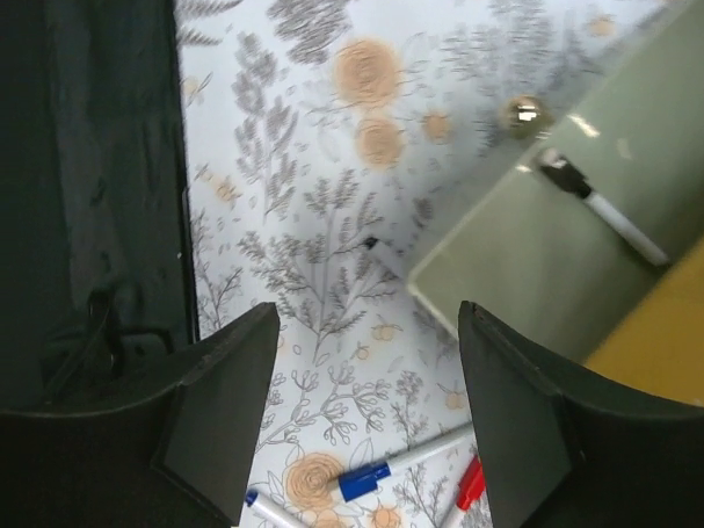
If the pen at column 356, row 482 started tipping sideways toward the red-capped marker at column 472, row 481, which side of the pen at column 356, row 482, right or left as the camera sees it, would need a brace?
right

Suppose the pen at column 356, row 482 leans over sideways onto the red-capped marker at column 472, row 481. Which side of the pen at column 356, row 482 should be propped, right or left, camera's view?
right

